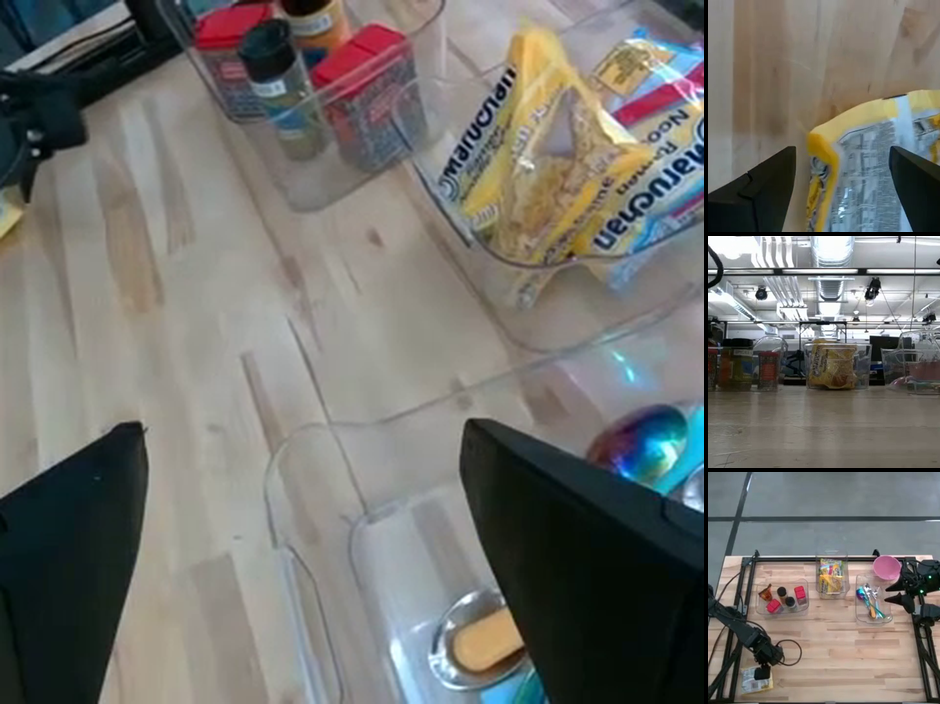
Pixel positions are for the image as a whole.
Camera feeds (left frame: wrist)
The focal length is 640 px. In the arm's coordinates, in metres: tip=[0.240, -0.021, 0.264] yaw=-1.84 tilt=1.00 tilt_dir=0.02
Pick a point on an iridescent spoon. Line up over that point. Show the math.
Iridescent spoon: pixel (654, 441)
Going straight down, the gripper lands at: (497, 651)
Gap right in the picture ~ 0.096 m
Gap up in the picture ~ 0.095 m
Picture right, in the arm's axes = (cos(yaw), sin(yaw)) = (cos(-1.84), sin(-1.84)) = (-0.266, -0.964)
Picture up, in the arm's axes = (-sin(yaw), cos(yaw)) = (0.964, -0.266)
Move = gap right * picture right + gap up * picture up = 0.096 * (-0.266, -0.964) + 0.095 * (0.964, -0.266) = (0.066, -0.118) m
Target = tip + move = (0.240, -0.021) + (0.066, -0.118) = (0.306, -0.139) m
Distance to move = sqrt(0.066**2 + (-0.118)**2) = 0.135 m
Lined up before moving (within 0.02 m)? 0.135 >= 0.02, so no
